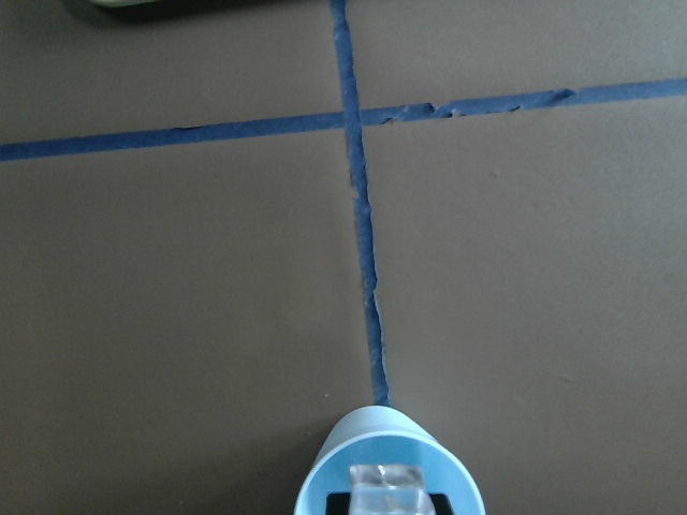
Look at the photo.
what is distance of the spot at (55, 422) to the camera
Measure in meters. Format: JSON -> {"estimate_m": 0.283}
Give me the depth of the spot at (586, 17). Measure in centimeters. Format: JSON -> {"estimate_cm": 29.7}
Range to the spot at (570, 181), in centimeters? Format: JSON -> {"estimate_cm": 29.2}
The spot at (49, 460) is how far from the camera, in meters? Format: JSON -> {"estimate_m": 0.282}
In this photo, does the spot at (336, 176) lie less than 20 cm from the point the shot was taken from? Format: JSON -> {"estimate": false}
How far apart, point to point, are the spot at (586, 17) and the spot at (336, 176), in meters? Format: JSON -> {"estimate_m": 0.178}
